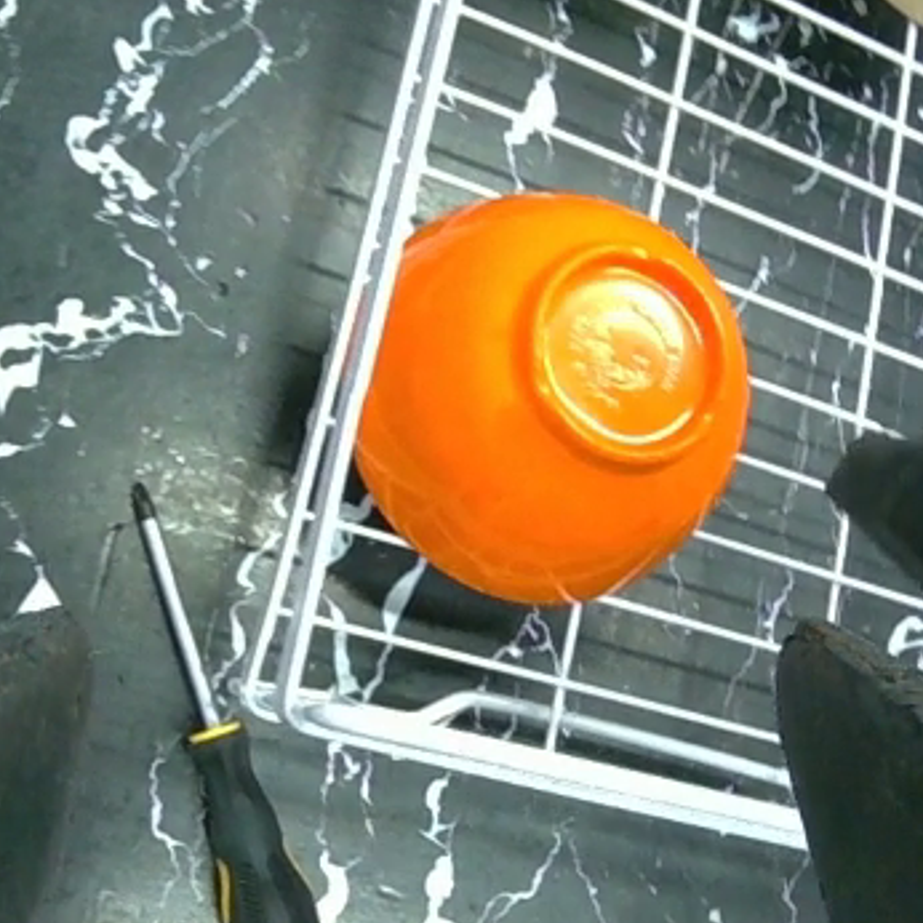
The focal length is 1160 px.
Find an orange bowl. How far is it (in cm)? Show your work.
Location: (558, 393)
Endpoints: (505, 599), (609, 204)
Span in the image = √((609 − 505)² + (599 − 204)²) = 408 px
Real span ≈ 10.5 cm
Distance from the camera = focal length × real span / span in the image = 1160 × 10.5 / 408 = 29.9 cm
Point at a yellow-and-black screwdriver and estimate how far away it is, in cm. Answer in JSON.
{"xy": [268, 918], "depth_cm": 31.0}
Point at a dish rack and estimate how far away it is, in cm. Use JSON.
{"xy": [662, 60], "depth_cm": 41.4}
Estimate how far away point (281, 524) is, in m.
0.349
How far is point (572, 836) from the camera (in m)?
0.367
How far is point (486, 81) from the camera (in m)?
0.390
